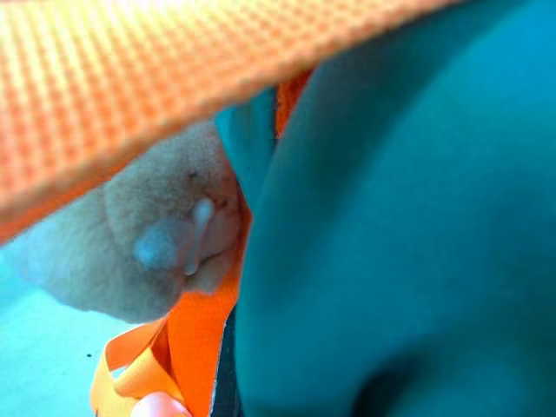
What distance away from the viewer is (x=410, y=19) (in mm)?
48

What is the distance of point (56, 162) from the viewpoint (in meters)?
0.04

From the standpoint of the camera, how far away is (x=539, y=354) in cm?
5.5

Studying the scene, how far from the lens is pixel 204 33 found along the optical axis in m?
0.05

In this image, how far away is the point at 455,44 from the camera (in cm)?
4.6

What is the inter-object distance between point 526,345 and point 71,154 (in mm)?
74

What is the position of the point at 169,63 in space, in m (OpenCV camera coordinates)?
(-0.014, -0.019, 0.045)

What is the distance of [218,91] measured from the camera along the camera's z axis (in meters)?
0.04

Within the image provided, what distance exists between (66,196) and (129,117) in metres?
0.01

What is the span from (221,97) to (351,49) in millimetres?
21

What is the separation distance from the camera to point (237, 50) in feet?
0.15

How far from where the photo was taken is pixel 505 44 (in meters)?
0.04

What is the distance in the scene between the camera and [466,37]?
0.04m

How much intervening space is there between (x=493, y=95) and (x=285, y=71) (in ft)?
0.09

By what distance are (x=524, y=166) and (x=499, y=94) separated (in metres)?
0.01

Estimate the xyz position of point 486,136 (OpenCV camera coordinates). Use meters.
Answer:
(0.030, -0.010, 0.047)

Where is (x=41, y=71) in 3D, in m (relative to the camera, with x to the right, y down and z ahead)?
(-0.031, -0.018, 0.046)
